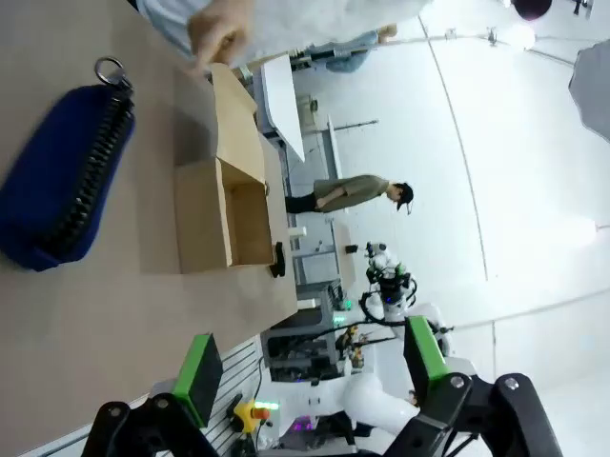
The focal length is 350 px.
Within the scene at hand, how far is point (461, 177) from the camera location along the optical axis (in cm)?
425.9

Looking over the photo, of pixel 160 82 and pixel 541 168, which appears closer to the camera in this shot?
pixel 160 82

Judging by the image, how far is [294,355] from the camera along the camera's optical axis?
280.6 centimetres

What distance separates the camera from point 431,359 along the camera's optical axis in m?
0.106

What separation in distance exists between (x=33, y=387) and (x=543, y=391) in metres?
5.451

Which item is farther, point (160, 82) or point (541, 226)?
point (541, 226)

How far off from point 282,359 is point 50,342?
2.712 meters

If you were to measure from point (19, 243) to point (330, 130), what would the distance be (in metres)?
3.806

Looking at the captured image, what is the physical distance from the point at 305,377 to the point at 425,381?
2.933m

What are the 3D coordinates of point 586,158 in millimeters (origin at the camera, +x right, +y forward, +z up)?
(4016, 3676, 1076)

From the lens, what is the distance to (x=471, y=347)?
4.114 meters

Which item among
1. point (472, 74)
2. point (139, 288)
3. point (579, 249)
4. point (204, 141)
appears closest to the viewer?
point (139, 288)

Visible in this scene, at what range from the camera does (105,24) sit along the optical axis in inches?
14.64

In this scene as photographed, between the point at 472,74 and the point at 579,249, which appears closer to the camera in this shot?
the point at 579,249

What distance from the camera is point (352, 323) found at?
2.585 metres

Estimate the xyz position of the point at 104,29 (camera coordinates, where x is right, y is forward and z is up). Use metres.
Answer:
(-0.287, 0.372, 0.291)

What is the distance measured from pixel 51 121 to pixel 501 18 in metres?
5.931

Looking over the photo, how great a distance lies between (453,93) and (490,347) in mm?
3559

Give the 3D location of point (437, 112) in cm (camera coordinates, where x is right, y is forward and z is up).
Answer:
(184.2, 436.3, 168.3)

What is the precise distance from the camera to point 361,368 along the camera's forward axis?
2.789 m

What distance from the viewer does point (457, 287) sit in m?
4.246

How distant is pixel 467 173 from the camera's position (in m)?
4.236

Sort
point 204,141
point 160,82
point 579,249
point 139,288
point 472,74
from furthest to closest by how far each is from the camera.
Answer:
point 472,74, point 579,249, point 204,141, point 160,82, point 139,288
